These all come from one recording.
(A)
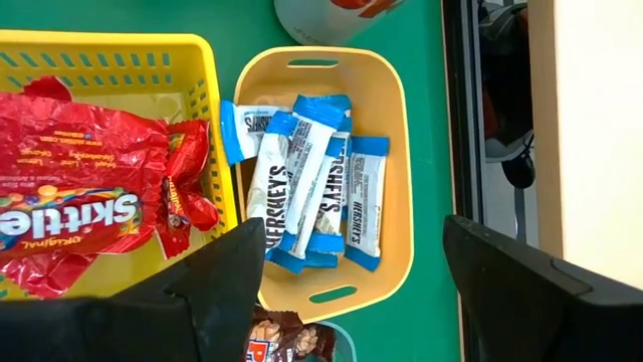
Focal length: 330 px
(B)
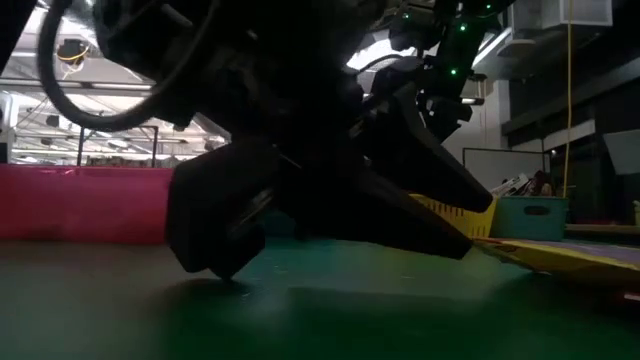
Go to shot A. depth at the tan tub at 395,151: 22 cm
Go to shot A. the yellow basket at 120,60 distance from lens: 16 cm
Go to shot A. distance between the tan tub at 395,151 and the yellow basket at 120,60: 16 cm
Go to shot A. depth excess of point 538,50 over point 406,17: 6 cm
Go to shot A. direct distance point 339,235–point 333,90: 10 cm
